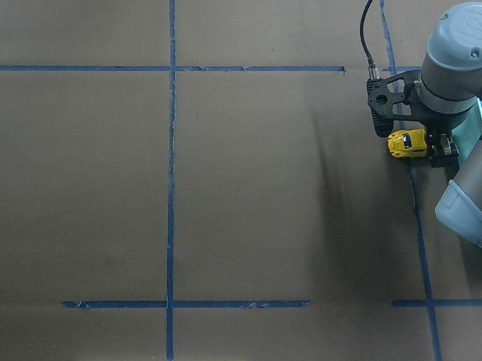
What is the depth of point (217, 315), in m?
0.750
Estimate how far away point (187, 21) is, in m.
0.934
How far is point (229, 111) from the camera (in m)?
0.869
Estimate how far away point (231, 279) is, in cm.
76.7
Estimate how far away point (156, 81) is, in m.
0.890
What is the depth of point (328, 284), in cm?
76.7
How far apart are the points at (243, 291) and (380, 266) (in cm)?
22.1
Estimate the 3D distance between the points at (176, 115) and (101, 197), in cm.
18.9
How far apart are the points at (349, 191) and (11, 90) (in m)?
0.607
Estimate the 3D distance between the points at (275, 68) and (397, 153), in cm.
25.1
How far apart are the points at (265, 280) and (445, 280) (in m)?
0.278
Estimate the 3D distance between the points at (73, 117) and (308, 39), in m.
0.449
